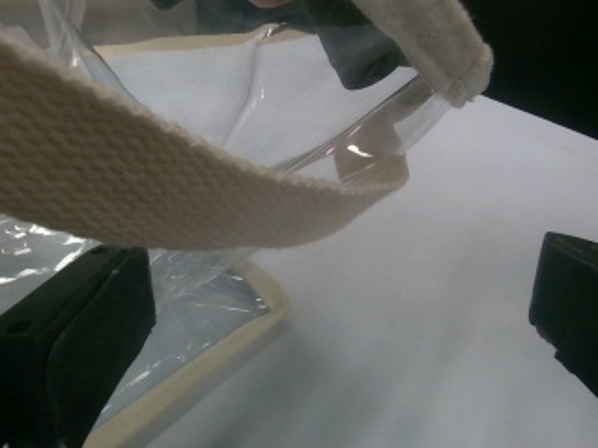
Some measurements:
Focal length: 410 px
Operator: Which one's nearer, the cream woven strap at x=90, y=159 or the point at x=449, y=314?
Robot: cream woven strap at x=90, y=159
Operator: The cream woven strap at x=90, y=159 and the point at x=86, y=387: distance? (Unit: mm)
Robot: 38
Operator: the point at x=202, y=196 or the point at x=494, y=275 nearer to camera
Robot: point at x=202, y=196
Operator: Report the point-to-point distance between the point at x=494, y=275 and the point at x=589, y=424. (Unit: mm)
Robot: 92
